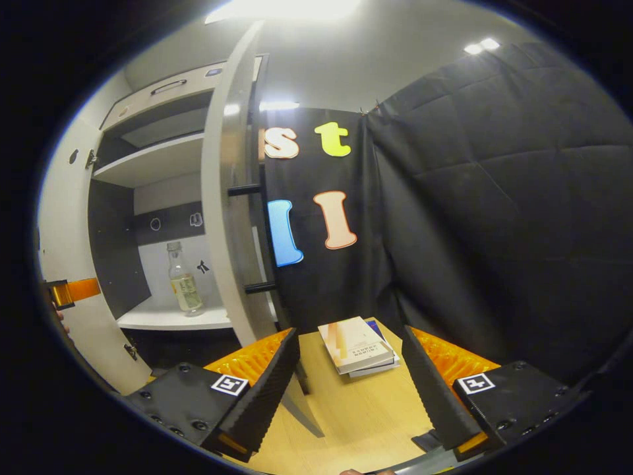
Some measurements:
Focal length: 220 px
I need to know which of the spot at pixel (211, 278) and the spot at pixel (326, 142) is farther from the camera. spot at pixel (326, 142)
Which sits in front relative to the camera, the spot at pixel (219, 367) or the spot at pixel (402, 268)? spot at pixel (219, 367)
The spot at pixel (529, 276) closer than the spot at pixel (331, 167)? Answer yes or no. yes
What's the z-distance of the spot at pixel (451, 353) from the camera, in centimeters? 8.2
